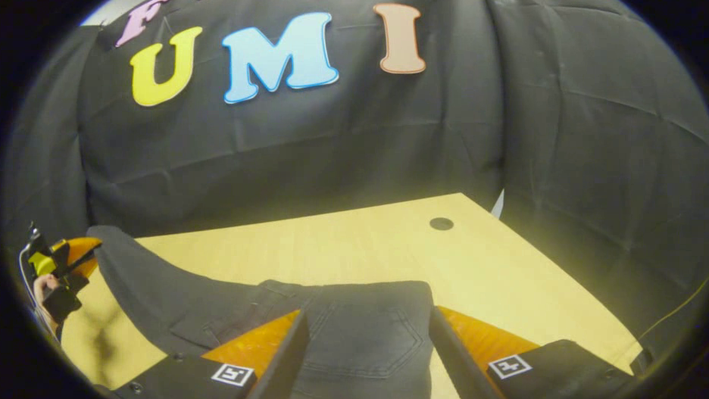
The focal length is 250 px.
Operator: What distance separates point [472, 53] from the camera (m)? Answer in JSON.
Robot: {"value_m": 0.562}
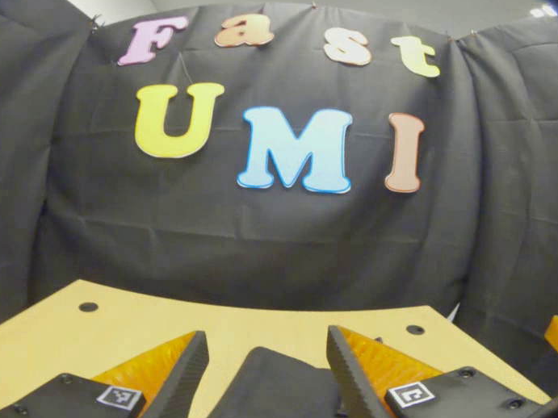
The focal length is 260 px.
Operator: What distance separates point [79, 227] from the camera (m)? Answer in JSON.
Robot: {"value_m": 0.954}
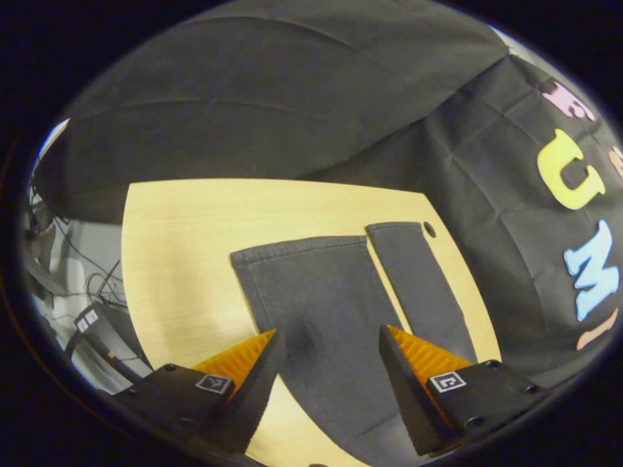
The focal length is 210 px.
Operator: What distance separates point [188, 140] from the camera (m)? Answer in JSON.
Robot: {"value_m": 0.673}
